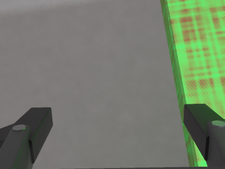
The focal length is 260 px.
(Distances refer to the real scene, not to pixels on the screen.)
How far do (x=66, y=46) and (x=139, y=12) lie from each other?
0.383 m

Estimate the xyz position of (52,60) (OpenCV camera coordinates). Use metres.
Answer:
(-0.282, -0.113, 1.220)

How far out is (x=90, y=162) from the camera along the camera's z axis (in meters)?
1.037

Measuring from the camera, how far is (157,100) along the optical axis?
1.089 meters

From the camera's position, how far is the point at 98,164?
3.381ft

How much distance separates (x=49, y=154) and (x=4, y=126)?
0.810ft

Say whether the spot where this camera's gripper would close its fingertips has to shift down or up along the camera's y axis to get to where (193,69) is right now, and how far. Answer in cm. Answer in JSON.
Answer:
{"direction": "up", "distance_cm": 2.6}

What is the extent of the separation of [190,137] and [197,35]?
86mm

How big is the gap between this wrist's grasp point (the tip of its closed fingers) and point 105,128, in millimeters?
969

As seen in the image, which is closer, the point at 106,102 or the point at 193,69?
the point at 193,69

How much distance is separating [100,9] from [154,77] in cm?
44.1

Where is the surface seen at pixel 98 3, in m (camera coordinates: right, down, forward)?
(-0.071, -0.401, 1.296)

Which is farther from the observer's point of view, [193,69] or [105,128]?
[105,128]

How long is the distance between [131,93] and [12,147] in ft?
3.406

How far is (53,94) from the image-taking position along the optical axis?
3.804ft

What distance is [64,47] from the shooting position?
123.5cm

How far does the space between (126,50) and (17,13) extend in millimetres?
612

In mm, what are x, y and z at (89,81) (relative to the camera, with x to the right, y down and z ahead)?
(-101, -14, 1158)

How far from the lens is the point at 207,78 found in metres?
0.208

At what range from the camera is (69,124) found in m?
1.102

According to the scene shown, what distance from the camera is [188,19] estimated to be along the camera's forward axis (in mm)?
228

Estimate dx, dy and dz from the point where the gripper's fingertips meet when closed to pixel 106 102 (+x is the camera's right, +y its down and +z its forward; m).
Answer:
(-0.027, 0.060, 0.992)

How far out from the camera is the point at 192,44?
0.220 metres
